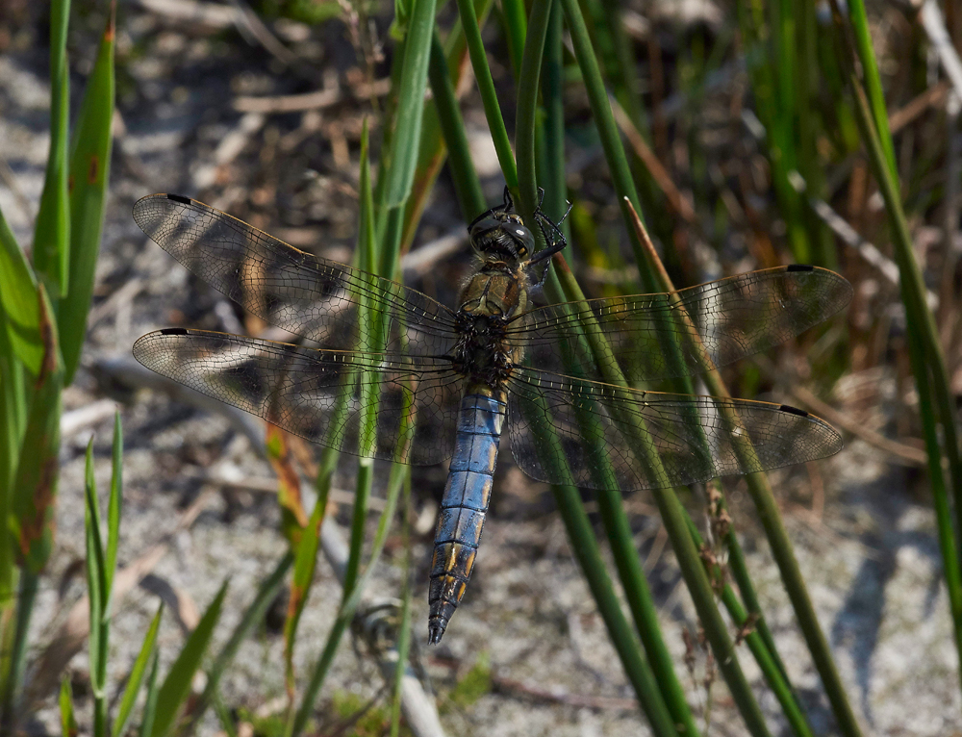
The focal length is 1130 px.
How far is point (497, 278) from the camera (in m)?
0.133
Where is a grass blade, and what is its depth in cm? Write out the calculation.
Position in the image: (88, 197)
Opposite edges: (68, 382), (112, 4)
Apparent size = √((112 - 68)² + (382 - 4)²) = 381 px
True size ≈ 4.3 cm
Distance from the camera = focal length × true size / apparent size = 1130 × 4.3 / 381 = 12.8 cm
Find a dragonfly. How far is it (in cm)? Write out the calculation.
Position in the image: (489, 367)
Opposite edges: (142, 338), (840, 439)
Apparent size = √((840 - 142)² + (439 - 338)²) = 705 px
True size ≈ 8.0 cm
Distance from the camera = focal length × true size / apparent size = 1130 × 8.0 / 705 = 12.8 cm
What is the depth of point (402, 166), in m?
0.113
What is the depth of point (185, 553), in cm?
17.2
